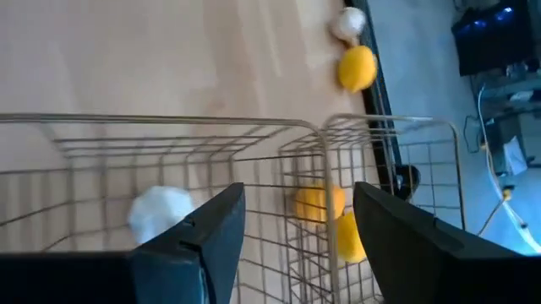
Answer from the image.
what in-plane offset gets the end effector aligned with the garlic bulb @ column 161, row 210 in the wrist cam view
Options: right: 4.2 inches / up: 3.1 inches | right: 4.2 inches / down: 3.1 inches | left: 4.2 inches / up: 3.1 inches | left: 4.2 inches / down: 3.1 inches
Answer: left: 4.2 inches / down: 3.1 inches
